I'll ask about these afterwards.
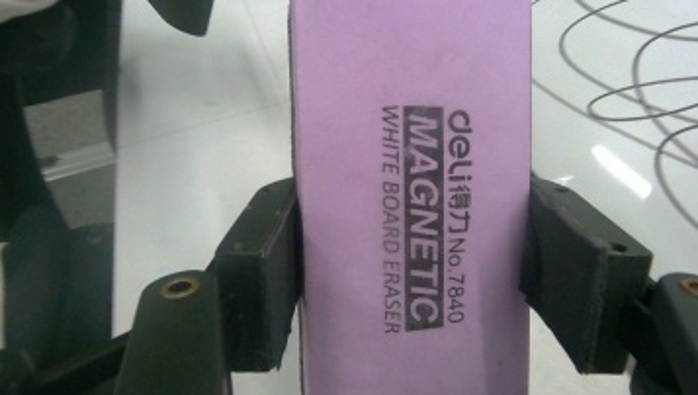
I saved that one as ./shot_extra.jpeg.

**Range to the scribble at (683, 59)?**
Maybe 14.9 centimetres.

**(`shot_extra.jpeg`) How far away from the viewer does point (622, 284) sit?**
I'd estimate 6.6 centimetres.

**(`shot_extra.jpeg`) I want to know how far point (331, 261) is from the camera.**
Close to 8.5 centimetres.

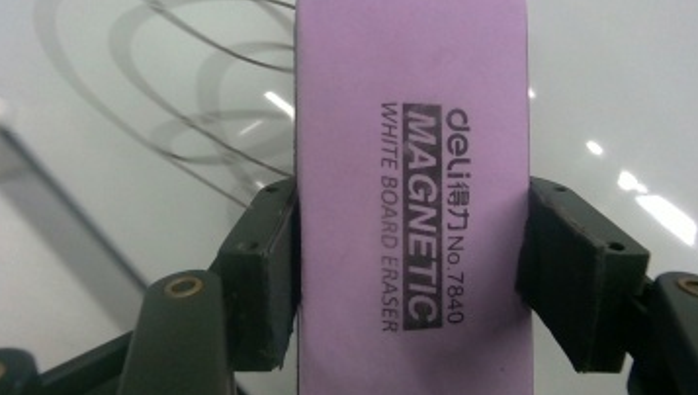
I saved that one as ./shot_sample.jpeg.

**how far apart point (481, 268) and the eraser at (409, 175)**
Looks like 2.5 centimetres.

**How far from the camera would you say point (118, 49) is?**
Estimated at 14.2 centimetres.

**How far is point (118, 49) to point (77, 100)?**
About 2.2 centimetres apart.

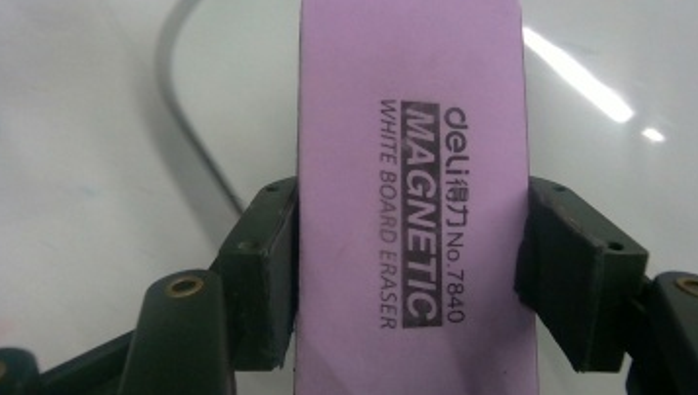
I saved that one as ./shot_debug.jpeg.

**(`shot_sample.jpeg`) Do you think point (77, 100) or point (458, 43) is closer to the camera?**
It's point (458, 43).

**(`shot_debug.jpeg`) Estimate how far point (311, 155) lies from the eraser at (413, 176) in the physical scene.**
Approximately 2.0 centimetres.

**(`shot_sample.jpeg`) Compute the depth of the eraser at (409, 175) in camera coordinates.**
Looks like 8.3 centimetres.

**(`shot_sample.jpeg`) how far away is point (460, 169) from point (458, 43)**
Roughly 2.4 centimetres in a straight line.

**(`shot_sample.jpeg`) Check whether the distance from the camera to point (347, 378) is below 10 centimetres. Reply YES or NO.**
YES

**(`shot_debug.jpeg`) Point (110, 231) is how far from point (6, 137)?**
About 6.0 centimetres apart.

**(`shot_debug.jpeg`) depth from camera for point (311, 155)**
Point (311, 155) sits about 8.2 centimetres away.

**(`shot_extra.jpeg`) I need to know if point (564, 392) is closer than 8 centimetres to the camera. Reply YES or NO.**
NO

